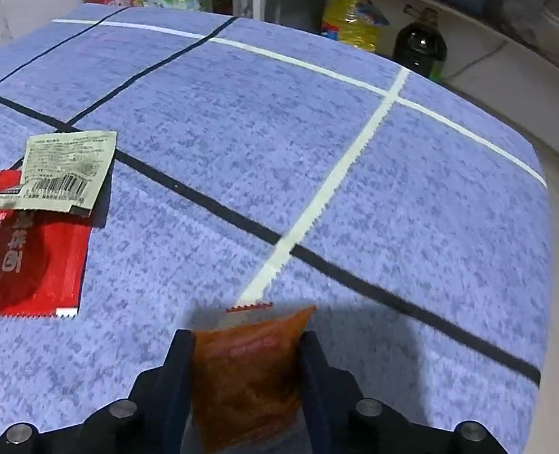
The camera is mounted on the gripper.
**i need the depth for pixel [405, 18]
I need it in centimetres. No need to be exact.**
Estimated at 83 centimetres.

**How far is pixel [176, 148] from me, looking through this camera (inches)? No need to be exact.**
Its depth is about 7 inches.

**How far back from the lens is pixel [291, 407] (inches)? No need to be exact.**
About 4 inches.

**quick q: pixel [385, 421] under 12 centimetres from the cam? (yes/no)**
yes

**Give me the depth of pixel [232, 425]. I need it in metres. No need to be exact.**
I'd say 0.10 metres.

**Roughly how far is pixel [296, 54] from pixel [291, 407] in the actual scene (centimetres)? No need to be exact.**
Just about 26 centimetres.

